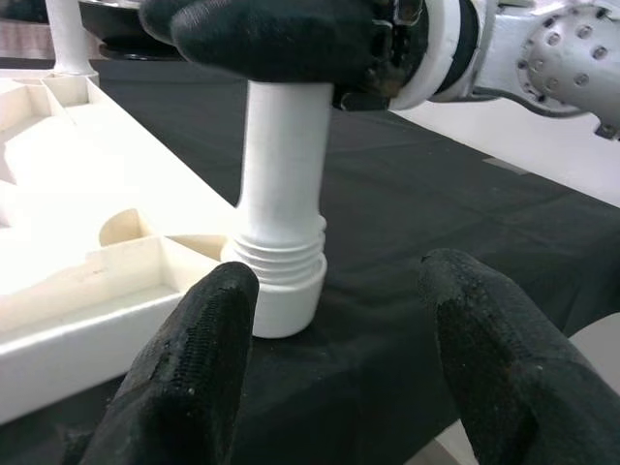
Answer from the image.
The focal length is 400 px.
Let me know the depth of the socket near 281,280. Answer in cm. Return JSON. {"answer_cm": 20.9}
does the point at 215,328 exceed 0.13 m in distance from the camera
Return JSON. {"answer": false}
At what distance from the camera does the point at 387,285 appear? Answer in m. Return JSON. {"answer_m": 0.286}
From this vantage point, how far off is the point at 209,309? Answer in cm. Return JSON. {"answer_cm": 7.4}
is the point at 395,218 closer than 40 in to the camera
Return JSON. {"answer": true}
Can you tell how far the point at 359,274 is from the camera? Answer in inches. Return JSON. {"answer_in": 11.6}
